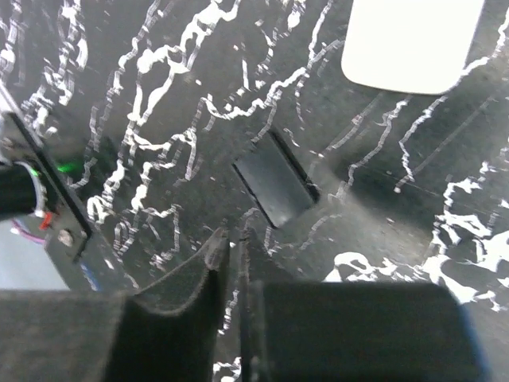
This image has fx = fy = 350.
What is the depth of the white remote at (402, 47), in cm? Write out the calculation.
Real span ~ 5.4 cm
Edge pixels: (344, 47), (469, 47)
Span in the image = 469 - 344 = 125 px
Distance = focal length * real span / span in the image = 350 * 5.4 / 125 = 15.1 cm
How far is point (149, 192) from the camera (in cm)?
30.5
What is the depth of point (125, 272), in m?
0.357
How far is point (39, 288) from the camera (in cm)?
49.5
